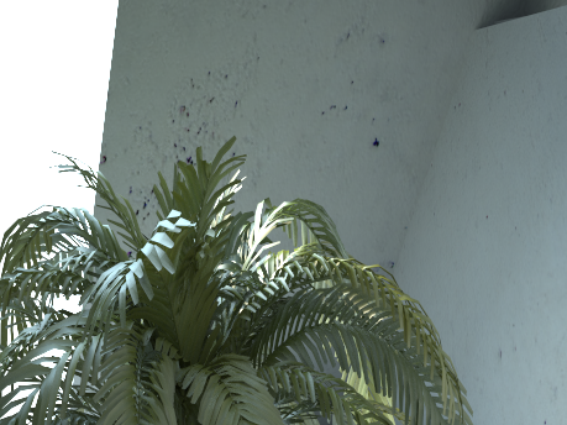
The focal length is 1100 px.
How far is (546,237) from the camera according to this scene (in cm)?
261

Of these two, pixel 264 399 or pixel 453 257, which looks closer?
pixel 264 399

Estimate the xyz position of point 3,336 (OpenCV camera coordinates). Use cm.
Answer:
(-51, 23, 208)

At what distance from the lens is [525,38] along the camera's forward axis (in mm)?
2673

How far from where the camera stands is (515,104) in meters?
2.72

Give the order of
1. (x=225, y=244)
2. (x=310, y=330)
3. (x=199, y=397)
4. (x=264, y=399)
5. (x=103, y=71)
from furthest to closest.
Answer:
(x=103, y=71) > (x=225, y=244) > (x=310, y=330) > (x=199, y=397) > (x=264, y=399)

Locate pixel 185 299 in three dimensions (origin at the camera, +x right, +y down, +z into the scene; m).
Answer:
(-0.16, 0.15, 1.85)

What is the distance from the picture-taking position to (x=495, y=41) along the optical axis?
2.79m

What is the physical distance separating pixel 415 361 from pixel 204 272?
39 cm

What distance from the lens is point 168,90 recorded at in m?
2.70

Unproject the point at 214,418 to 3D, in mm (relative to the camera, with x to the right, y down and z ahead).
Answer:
(-101, 302, 1611)

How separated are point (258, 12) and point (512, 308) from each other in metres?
0.96

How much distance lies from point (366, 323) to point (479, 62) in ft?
3.72

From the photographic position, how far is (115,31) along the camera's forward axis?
8.40 ft

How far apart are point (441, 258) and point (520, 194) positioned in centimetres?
43

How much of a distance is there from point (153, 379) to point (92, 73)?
4.33 ft

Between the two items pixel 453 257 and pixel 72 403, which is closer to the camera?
pixel 72 403

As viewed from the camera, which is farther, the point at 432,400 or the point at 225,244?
the point at 225,244

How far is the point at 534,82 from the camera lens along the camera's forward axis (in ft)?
8.67

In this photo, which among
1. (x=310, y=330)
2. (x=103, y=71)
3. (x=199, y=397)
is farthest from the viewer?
(x=103, y=71)

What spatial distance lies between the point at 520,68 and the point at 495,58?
12cm

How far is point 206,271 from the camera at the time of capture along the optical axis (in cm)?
189

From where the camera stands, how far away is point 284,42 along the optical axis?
107 inches
